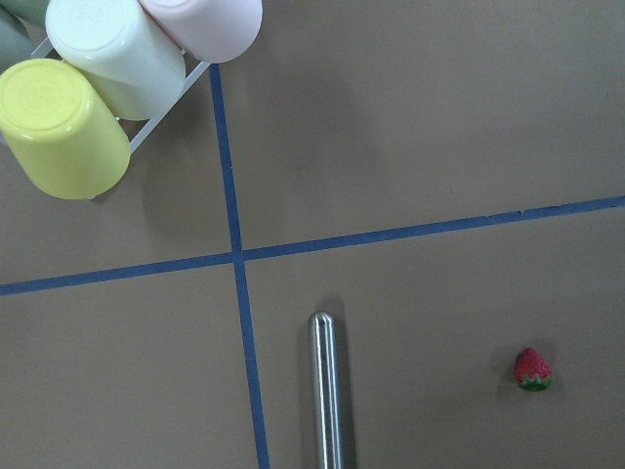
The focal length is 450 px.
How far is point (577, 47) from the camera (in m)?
0.435
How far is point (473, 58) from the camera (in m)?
0.434
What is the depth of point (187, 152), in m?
0.424
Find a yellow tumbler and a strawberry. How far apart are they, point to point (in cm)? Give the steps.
Yellow tumbler: pixel (63, 136), depth ≈ 27.3 cm
Strawberry: pixel (532, 370), depth ≈ 38.6 cm
Gap across the image ≈ 37.9 cm
Depth gap = 38.6 - 27.3 = 11.3 cm
Distance = √(gap across the image² + depth gap²) = √(37.9² + 11.3²) = 39.5 cm
